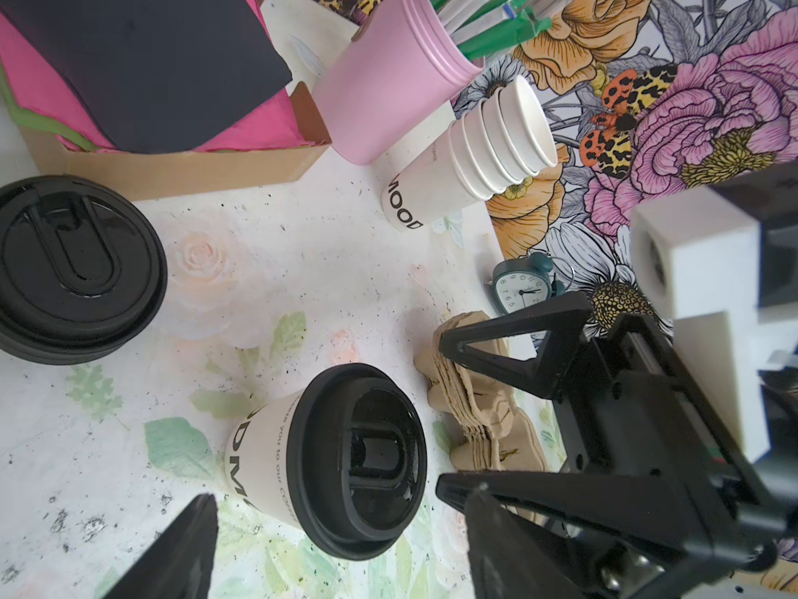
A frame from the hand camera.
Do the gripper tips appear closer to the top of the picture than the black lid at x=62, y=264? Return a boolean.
False
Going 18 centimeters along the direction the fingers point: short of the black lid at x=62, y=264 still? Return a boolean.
False
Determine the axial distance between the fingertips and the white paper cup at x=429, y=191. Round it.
35 centimeters
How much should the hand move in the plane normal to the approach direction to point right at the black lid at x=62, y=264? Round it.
Left 13 centimeters, then up 3 centimeters
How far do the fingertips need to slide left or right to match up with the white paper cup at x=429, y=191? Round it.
Right 9 centimeters
